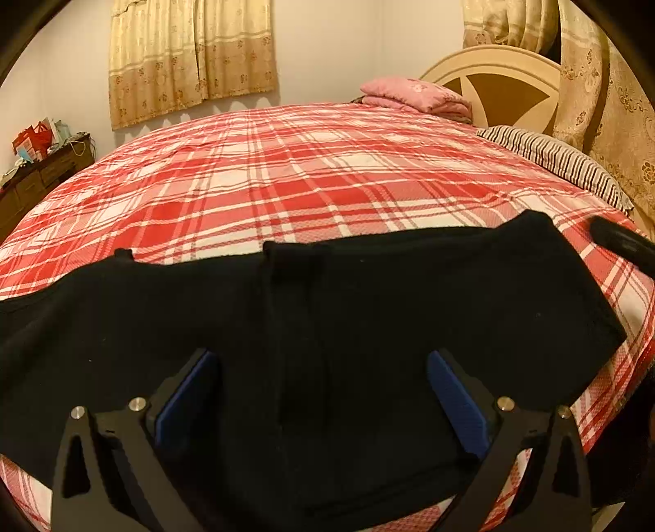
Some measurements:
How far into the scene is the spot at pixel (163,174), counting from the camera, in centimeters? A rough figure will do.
30 centimeters
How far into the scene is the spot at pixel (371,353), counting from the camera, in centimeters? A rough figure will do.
11 centimeters
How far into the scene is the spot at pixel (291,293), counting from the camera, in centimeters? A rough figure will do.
12 centimeters
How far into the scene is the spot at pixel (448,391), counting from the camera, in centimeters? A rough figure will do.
8 centimeters
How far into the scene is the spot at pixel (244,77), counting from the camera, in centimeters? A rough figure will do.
152 centimeters
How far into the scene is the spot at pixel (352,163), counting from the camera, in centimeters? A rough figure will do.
29 centimeters
